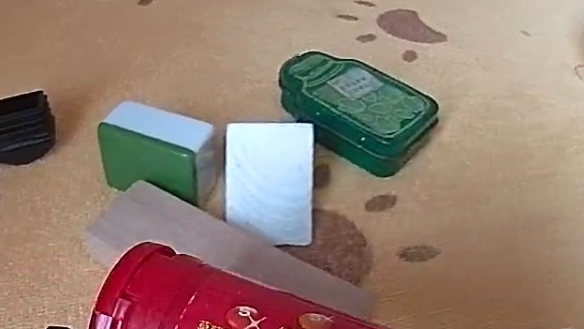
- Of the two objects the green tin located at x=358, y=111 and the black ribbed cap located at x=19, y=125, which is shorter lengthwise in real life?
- the black ribbed cap
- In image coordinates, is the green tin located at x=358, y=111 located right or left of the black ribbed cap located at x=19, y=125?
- right
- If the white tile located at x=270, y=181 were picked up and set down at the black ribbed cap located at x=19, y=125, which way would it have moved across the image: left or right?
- left
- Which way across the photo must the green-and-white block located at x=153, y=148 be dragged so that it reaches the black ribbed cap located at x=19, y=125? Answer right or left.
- left
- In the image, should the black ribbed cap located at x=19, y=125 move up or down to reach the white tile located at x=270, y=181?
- down
